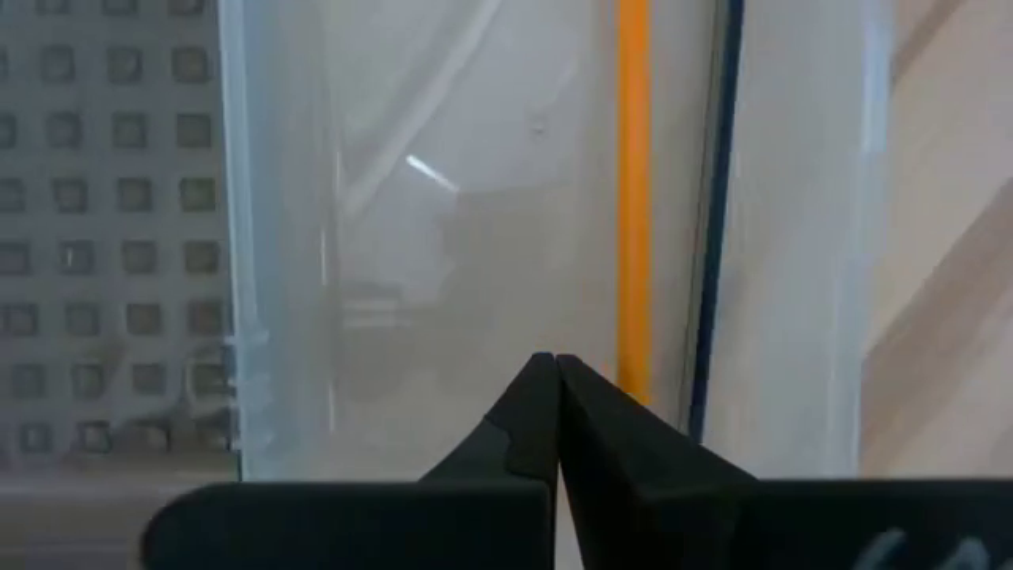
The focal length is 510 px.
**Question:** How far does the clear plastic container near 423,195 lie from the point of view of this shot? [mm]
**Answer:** 137 millimeters.

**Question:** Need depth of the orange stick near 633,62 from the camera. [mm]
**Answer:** The orange stick near 633,62 sits about 134 millimeters away.

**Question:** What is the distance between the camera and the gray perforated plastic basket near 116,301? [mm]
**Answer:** It's roughly 139 millimeters from the lens.

